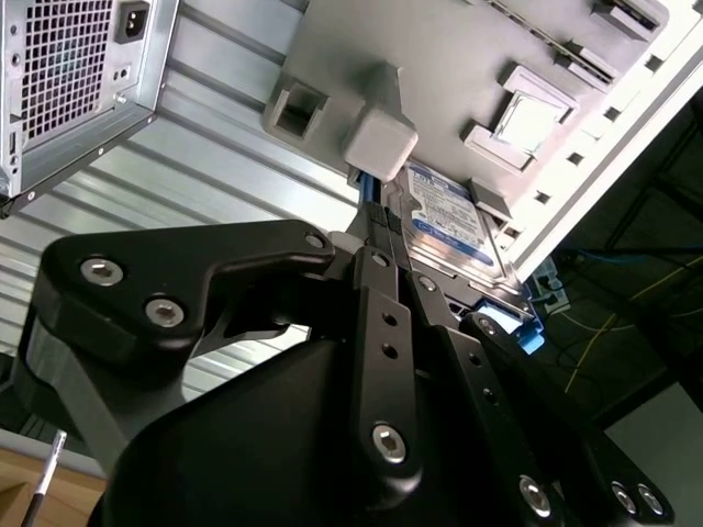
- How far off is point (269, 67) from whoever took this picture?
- 32.3 centimetres
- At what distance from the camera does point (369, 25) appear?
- 29.9 centimetres
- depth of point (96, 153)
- 27.1 centimetres
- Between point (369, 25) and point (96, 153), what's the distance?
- 20.0 centimetres
